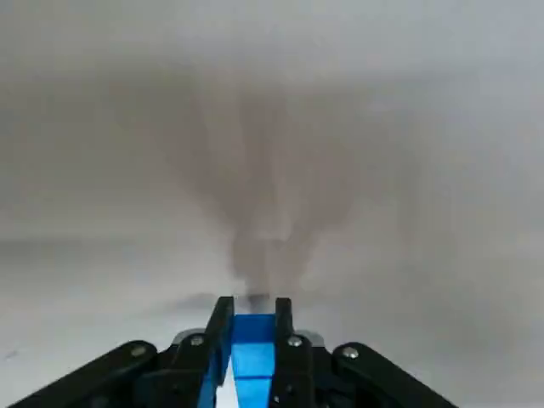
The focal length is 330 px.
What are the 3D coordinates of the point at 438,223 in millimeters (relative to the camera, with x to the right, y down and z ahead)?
(81, 7, 161)

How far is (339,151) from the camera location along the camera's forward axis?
15.1cm

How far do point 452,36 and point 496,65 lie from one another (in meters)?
0.023

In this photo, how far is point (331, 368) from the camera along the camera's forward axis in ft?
0.337

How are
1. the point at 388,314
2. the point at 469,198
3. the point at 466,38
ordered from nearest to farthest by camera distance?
the point at 466,38 → the point at 469,198 → the point at 388,314

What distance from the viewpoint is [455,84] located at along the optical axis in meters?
0.139

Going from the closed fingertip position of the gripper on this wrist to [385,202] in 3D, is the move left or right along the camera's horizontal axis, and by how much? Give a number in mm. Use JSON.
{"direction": "right", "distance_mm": 62}

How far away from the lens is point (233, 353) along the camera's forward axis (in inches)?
5.24

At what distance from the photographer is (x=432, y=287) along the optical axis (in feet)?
0.569

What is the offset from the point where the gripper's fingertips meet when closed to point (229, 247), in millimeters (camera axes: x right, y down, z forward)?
(-15, -31, 14)

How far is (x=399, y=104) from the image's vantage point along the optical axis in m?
0.143

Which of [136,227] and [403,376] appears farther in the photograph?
[136,227]

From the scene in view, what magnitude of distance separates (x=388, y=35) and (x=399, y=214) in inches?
3.14

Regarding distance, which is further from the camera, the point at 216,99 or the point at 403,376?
the point at 216,99

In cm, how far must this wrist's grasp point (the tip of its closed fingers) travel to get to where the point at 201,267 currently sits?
4.0

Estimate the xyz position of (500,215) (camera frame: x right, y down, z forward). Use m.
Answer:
(0.110, 0.003, 0.158)

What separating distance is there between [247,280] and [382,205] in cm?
7.9

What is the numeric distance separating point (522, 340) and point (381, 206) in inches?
4.60

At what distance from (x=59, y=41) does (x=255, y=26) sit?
84mm

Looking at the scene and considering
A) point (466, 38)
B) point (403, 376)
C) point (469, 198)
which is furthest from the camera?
point (469, 198)

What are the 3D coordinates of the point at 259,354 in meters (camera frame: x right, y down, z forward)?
(-0.006, 0.059, 0.133)

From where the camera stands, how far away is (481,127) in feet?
0.474

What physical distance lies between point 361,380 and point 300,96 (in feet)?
0.362

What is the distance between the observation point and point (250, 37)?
0.136 m

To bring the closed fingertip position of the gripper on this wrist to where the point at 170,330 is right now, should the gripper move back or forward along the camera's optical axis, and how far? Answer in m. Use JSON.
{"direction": "forward", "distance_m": 0.034}

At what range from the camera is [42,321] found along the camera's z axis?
19.2cm

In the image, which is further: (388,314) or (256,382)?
(388,314)
